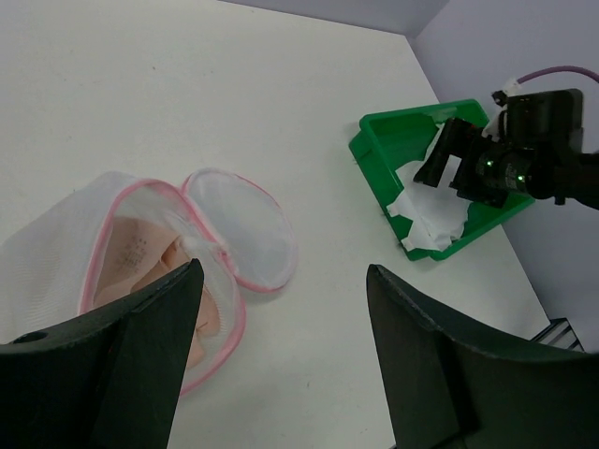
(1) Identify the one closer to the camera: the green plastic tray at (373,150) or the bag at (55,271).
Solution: the bag
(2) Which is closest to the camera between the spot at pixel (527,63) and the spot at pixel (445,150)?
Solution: the spot at pixel (445,150)
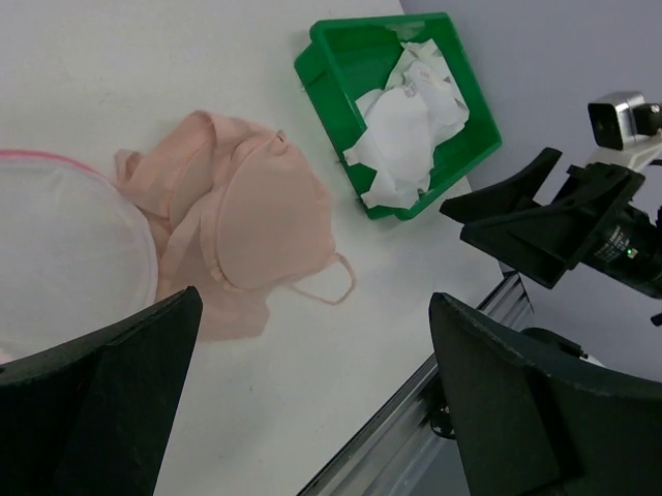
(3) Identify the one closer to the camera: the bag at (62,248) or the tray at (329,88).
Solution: the bag
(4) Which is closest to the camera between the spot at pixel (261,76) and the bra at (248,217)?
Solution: the bra at (248,217)
